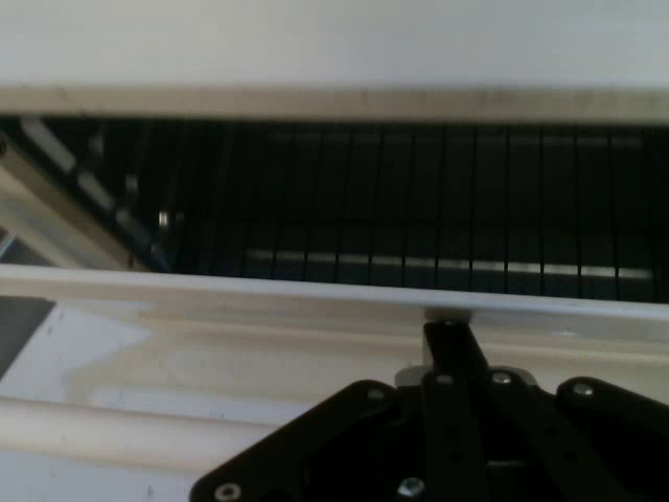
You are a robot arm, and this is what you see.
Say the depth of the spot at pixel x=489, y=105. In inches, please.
7.3 inches
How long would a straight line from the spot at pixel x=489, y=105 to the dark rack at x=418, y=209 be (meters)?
0.312 meters
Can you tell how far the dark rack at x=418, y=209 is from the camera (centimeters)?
49.7 centimeters
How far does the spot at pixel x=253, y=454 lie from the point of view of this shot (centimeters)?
11.4 centimeters
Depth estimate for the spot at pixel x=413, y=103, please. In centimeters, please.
18.9 centimeters
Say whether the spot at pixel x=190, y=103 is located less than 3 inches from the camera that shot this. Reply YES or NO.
NO
